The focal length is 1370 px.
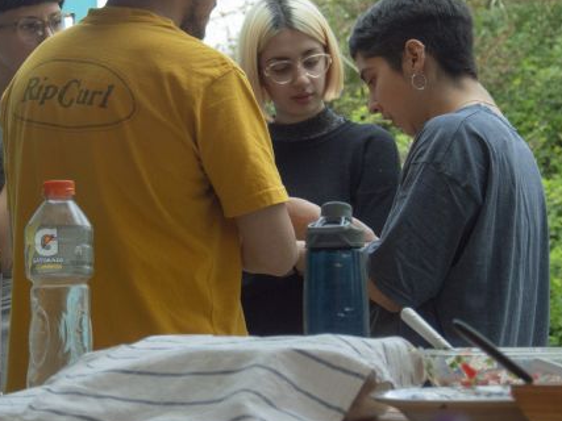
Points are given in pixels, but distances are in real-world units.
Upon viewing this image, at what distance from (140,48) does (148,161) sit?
0.66 ft

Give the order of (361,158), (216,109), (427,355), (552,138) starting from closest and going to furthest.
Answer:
(427,355)
(216,109)
(361,158)
(552,138)

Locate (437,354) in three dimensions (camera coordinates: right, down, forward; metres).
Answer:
(0.18, 0.17, 1.61)

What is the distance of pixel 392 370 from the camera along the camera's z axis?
155 centimetres

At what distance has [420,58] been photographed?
278cm

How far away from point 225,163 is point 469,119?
629mm

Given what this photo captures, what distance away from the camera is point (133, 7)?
2.31 meters

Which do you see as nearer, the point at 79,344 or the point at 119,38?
the point at 79,344

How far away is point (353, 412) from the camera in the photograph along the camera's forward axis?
1.47 m

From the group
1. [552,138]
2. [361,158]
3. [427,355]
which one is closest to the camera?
[427,355]

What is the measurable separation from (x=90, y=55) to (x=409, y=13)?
812mm

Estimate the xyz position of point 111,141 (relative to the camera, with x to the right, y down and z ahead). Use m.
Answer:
(-0.27, -0.11, 2.15)

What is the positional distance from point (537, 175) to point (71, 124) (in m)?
0.96

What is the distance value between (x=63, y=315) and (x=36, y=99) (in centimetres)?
49

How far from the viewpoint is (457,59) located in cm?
279

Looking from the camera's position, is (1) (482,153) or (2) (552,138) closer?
(1) (482,153)

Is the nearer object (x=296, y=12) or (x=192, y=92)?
(x=192, y=92)

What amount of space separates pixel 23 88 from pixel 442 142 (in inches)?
29.4

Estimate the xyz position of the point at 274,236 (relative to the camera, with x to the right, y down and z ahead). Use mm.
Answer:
(-10, 39, 2104)

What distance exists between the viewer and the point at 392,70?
2825 mm

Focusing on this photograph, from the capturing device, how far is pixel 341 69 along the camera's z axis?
11.0ft

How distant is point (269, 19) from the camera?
10.6 feet

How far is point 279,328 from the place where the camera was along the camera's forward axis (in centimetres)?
294
